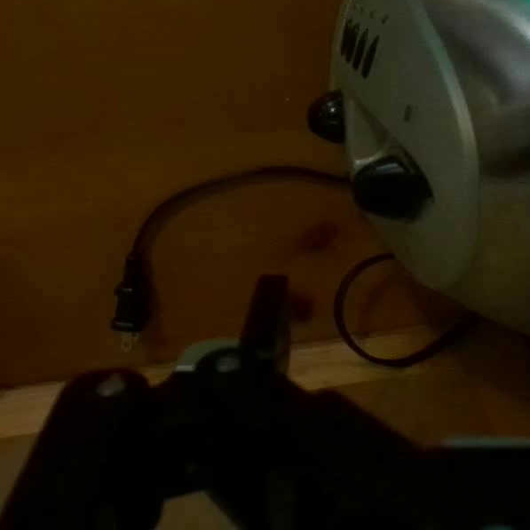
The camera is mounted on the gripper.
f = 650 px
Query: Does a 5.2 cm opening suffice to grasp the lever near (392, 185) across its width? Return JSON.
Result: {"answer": true}
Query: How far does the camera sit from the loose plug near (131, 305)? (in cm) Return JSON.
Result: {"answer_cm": 38.6}
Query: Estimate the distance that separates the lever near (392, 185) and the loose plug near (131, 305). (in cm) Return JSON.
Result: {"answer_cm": 23.2}
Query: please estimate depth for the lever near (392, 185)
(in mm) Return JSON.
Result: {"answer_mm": 213}
